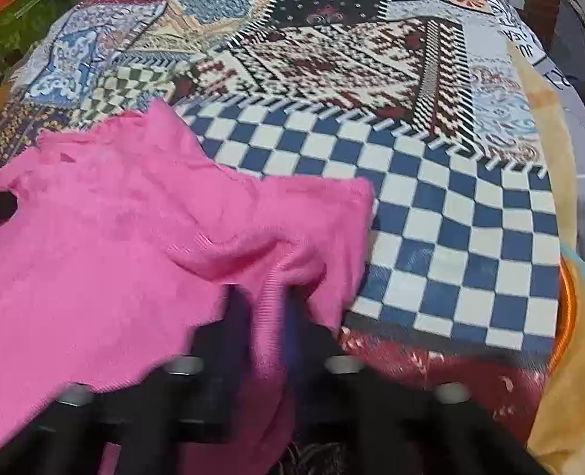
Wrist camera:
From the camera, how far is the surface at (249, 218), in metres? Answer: Around 0.14 m.
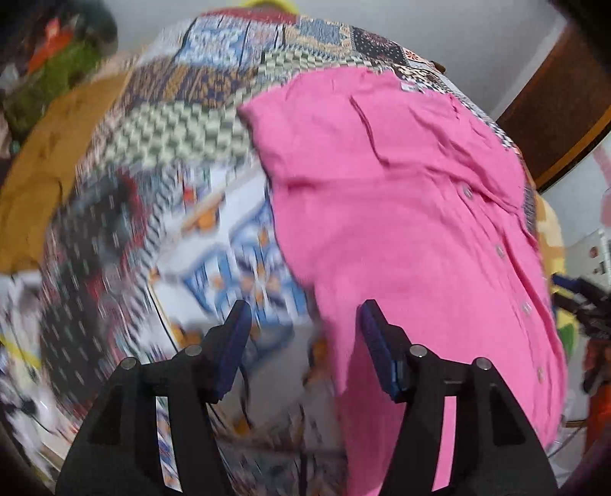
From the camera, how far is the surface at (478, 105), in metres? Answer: Around 1.45 m.
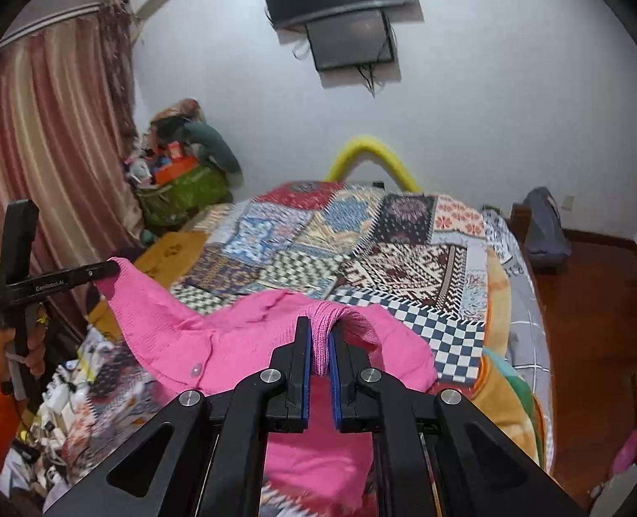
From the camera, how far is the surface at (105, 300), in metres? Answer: Around 0.67 m.
